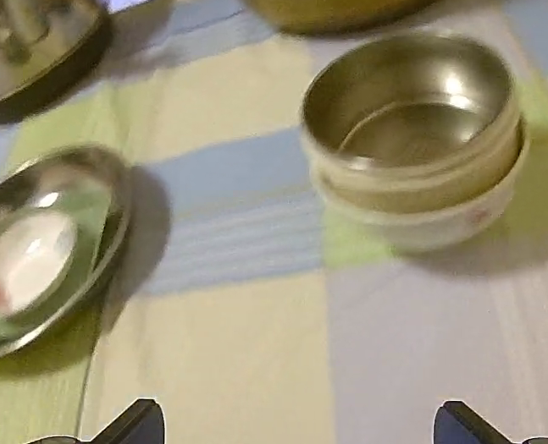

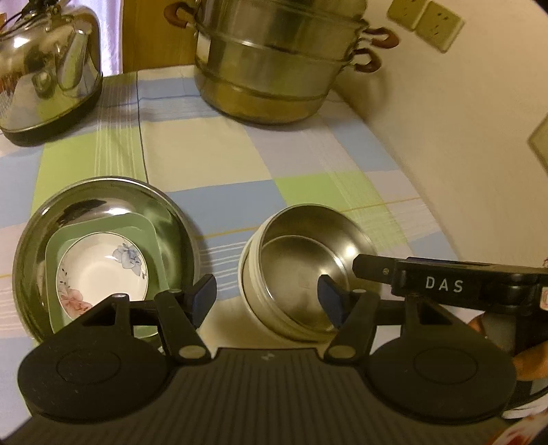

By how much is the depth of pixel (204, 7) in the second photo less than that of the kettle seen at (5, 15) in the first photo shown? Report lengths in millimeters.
344 mm.
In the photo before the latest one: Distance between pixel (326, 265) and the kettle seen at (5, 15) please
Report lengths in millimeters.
462 mm.
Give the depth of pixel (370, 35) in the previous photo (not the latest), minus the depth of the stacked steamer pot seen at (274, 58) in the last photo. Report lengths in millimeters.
243 mm.
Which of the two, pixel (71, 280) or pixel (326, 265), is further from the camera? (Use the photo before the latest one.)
Pixel (71, 280).
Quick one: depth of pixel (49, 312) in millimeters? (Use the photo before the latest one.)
442 mm.
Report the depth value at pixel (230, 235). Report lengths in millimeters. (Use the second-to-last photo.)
438 mm.
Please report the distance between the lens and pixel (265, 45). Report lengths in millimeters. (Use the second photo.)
284 mm.
